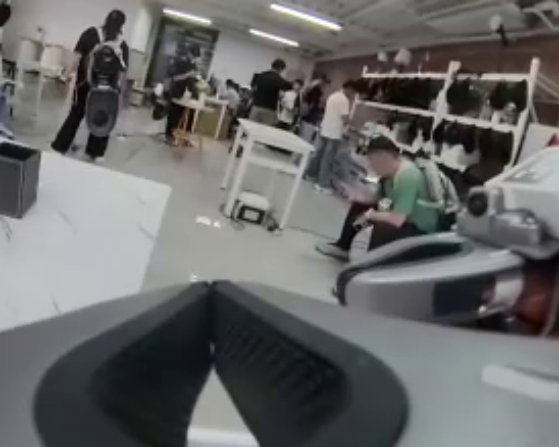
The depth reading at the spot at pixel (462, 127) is 9 feet.
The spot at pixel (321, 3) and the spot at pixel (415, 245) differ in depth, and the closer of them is the spot at pixel (415, 245).
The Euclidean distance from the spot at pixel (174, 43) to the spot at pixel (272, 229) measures 11 feet.
